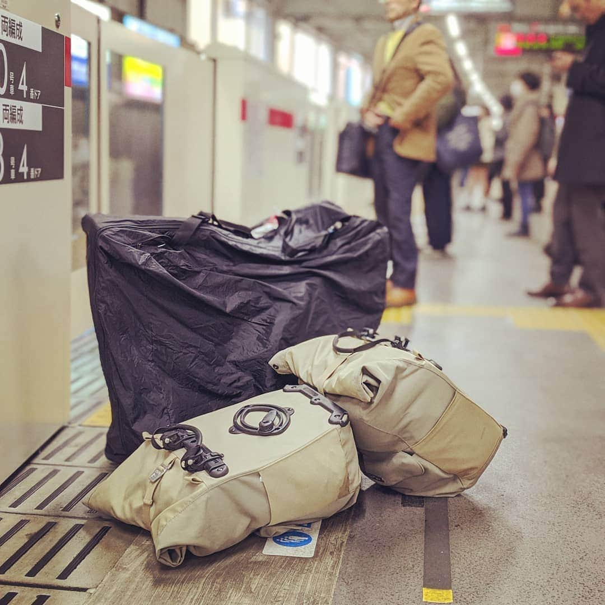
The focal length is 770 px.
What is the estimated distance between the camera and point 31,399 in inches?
89.2

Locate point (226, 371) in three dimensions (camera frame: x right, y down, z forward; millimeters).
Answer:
(-221, 198, 2223)

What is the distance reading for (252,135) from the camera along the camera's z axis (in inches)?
193

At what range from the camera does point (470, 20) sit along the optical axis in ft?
59.1

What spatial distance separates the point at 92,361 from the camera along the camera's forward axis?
135 inches

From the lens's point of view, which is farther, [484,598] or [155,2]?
[155,2]

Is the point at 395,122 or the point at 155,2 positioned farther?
the point at 155,2

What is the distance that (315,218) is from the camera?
2715mm

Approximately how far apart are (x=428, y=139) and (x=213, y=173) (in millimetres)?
1274

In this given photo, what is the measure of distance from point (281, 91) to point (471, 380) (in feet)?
10.7

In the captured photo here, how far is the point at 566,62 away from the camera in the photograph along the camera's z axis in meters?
4.30

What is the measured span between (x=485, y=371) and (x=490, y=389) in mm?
270

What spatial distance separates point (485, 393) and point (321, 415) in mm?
1300

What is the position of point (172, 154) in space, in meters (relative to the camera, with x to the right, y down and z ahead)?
(-0.73, -0.83, 4.31)

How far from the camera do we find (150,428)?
6.88 ft

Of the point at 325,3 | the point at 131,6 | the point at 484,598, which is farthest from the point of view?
the point at 325,3

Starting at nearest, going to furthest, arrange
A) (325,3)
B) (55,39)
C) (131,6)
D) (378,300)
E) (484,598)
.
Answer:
(484,598) → (55,39) → (378,300) → (131,6) → (325,3)

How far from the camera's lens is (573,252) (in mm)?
4816

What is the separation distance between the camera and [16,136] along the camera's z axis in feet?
6.53

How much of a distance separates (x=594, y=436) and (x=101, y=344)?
166 centimetres

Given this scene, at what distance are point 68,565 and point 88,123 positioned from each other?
211 cm

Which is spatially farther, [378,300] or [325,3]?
[325,3]

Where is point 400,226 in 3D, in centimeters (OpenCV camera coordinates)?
(57, -44, 448)
